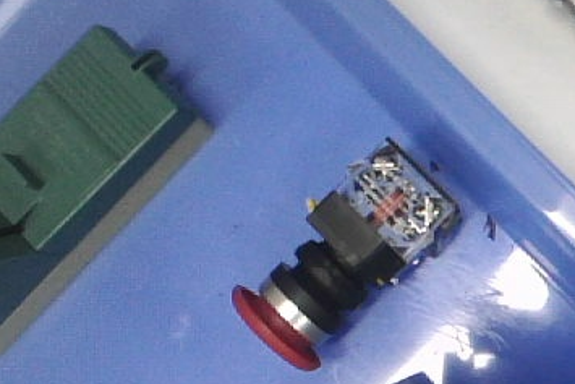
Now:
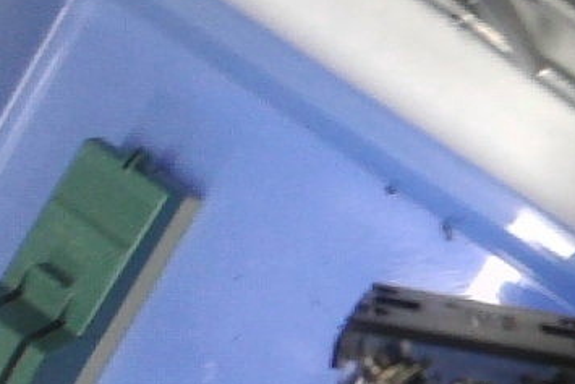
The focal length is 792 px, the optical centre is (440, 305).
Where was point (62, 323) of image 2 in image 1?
[20, 229]
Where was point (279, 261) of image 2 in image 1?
[288, 218]
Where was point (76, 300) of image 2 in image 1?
[44, 207]
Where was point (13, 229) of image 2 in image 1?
out of view
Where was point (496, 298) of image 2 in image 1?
[528, 316]
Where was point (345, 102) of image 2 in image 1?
[408, 51]
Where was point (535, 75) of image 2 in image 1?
out of view
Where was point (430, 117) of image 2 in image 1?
[499, 92]
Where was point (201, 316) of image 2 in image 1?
[184, 261]
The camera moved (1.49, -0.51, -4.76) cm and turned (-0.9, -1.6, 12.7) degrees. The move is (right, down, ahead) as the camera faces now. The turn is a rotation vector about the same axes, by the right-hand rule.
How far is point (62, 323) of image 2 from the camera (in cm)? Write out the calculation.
In image 1: (20, 229)
Lens distortion: small
Without the rotation = (20, 229) rotated by (0.9, 1.6, -12.7) degrees = (40, 308)
Disparity in x = 40 - 62 = -22 px
Pixels from centre = 40 - 440 = -400 px
Depth = (focal length × move right - pixels from centre × move ahead) / disparity = (792 × 1.49 - (-400) × (-4.76)) / (-22) = (1180.08 - 1904) / (-22) = -723.92 / (-22) = 32.9 cm
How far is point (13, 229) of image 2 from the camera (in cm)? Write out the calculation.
In image 1: out of view, so can't triangulate
Depth by eye ≈ 35.4 cm
